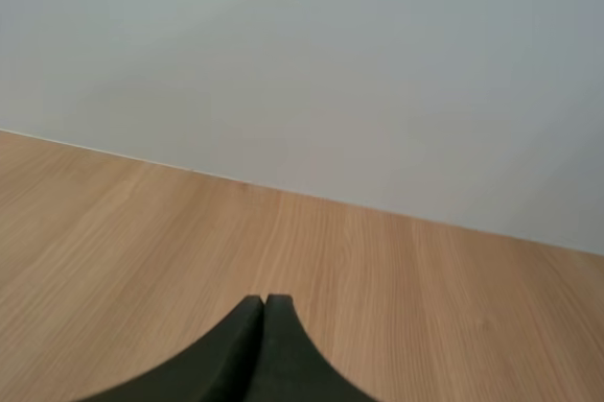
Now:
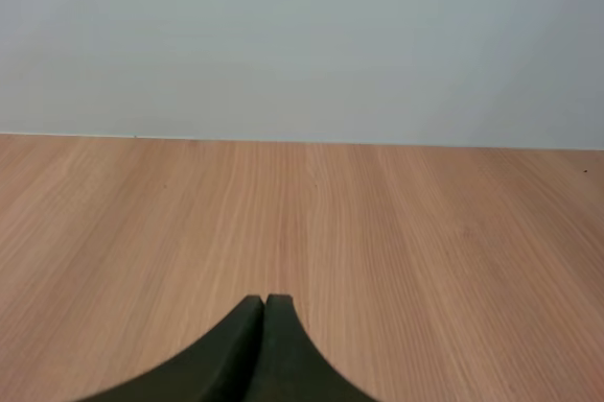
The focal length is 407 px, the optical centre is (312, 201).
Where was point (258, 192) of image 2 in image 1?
[297, 248]
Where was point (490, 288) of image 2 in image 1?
[501, 389]
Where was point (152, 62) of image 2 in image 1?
[222, 110]
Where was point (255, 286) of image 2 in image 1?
hidden
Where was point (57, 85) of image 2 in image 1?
[135, 115]
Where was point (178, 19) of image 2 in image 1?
[254, 79]
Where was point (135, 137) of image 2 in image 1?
[192, 170]
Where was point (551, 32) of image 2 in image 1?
[595, 147]
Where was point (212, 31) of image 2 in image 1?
[282, 94]
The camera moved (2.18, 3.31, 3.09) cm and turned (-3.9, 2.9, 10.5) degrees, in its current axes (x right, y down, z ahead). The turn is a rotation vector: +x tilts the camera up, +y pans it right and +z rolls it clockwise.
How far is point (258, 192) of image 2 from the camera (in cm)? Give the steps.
Same point in image 1: (297, 248)
Lens distortion: small
Corrected for the turn = (297, 248) rotated by (3.9, -2.9, -10.5) degrees = (283, 224)
Disparity in y = 224 - 192 = 32 px
Pixels from centre = 224 - 201 = 23 px
Depth = (focal length * move down - pixels from centre * move ahead) / disparity = (407 * 3.31 - 23 * 3.09) / 32 = (1347.17 - 71.07) / 32 = 1276.1 / 32 = 39.9 cm
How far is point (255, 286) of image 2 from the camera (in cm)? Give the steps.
Same point in image 1: hidden, so can't triangulate
Depth: about 29.4 cm
